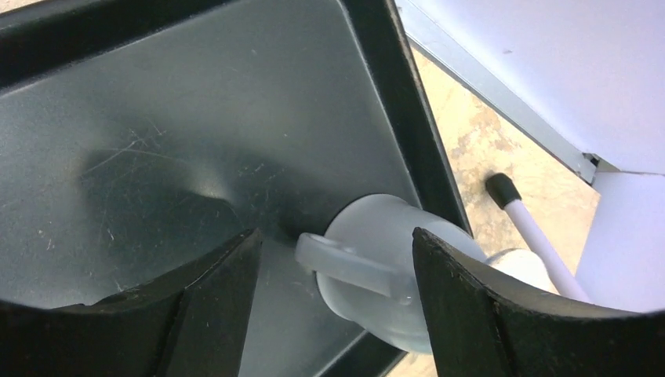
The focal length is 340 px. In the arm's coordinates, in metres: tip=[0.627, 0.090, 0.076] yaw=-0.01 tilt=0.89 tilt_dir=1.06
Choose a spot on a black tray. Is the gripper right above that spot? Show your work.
Black tray: pixel (208, 118)
Spot straight below the gripper: (287, 234)
Gap right in the picture ~ -0.042 m
Gap up in the picture ~ 0.061 m
Picture right, in the arm's axes = (cos(yaw), sin(yaw)) = (cos(-0.01), sin(-0.01)) = (1.000, -0.010)
Picture up, in the arm's axes = (-sin(yaw), cos(yaw)) = (0.010, 1.000)
Move = gap right * picture right + gap up * picture up = -0.042 * (1.000, -0.010) + 0.061 * (0.010, 1.000) = (-0.041, 0.061) m
Goal = tip + move = (0.627, 0.090) + (-0.041, 0.061) = (0.586, 0.151) m
Distance to move = sqrt((-0.041)**2 + 0.061**2) = 0.073 m
Lined up (within 0.02 m)? 0.073 >= 0.02, so no
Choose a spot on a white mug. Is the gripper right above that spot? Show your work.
White mug: pixel (358, 258)
Spot straight below the gripper: (287, 234)
Gap right in the picture ~ 0.022 m
Gap up in the picture ~ -0.008 m
Picture right, in the arm's axes = (cos(yaw), sin(yaw)) = (cos(-0.01), sin(-0.01)) = (1.000, -0.010)
Picture up, in the arm's axes = (-sin(yaw), cos(yaw)) = (0.010, 1.000)
Move = gap right * picture right + gap up * picture up = 0.022 * (1.000, -0.010) + (-0.008) * (0.010, 1.000) = (0.022, -0.008) m
Goal = tip + move = (0.627, 0.090) + (0.022, -0.008) = (0.649, 0.082) m
Distance to move = sqrt(0.022**2 + (-0.008)**2) = 0.023 m
Lined up (within 0.02 m)? 0.023 >= 0.02, so no
